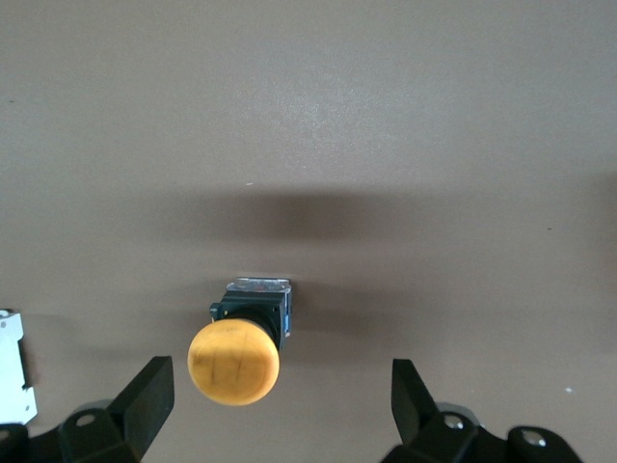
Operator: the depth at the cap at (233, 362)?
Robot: About 5.9 inches.
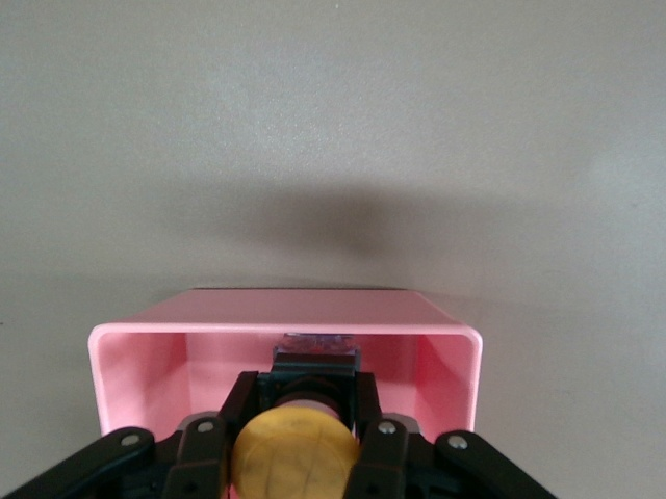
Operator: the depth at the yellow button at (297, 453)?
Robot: About 4.3 inches.
